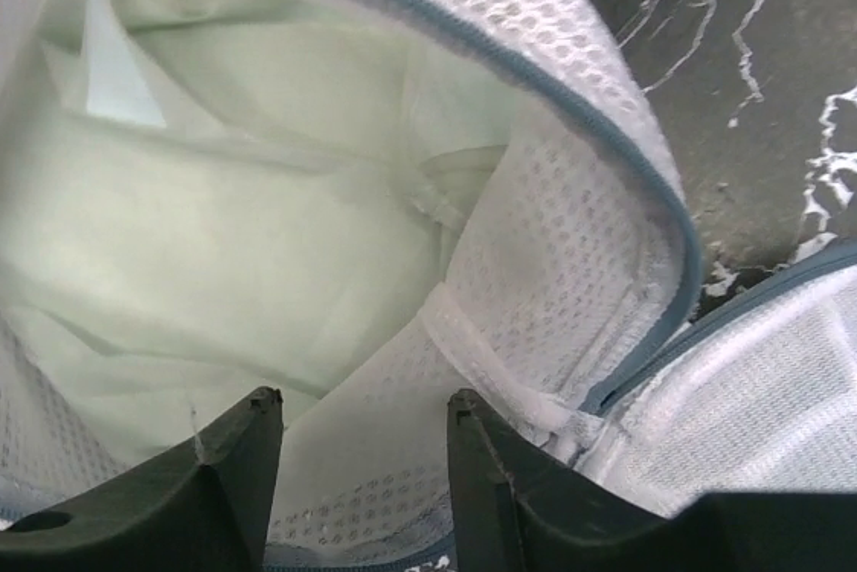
Relative to the end effector, the zipper near (432,16) falls on the right.
The gripper's remaining advance to be level with the bag near (418,104) is 6 cm.
The bag near (418,104) is positioned to the gripper's right.
